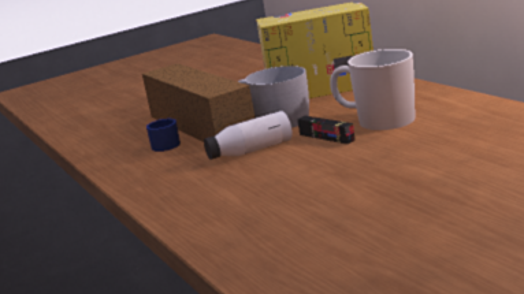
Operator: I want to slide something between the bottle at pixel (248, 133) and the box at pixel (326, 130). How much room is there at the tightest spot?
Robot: ~21 millimeters
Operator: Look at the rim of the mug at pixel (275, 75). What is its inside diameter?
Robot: ~90 millimeters
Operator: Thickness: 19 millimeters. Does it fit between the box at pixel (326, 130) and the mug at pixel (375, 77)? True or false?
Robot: true
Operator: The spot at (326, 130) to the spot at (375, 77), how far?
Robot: ~99 millimeters
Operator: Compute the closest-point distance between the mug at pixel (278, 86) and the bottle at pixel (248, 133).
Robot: ~24 millimeters
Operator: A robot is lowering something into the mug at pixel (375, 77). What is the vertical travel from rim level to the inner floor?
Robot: ~87 millimeters
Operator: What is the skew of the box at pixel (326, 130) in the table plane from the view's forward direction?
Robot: ~40 degrees
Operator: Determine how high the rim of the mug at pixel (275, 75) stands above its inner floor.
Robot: ~66 millimeters
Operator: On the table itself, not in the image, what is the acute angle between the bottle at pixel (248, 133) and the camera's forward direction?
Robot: ~69 degrees
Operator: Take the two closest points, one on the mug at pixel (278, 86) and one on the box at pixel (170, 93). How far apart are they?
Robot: ~13 millimeters
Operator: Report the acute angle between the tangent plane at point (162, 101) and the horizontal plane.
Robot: ~90 degrees
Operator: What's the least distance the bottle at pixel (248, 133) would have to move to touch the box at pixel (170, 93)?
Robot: ~22 millimeters
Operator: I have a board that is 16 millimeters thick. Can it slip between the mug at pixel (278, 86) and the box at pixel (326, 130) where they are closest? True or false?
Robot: true
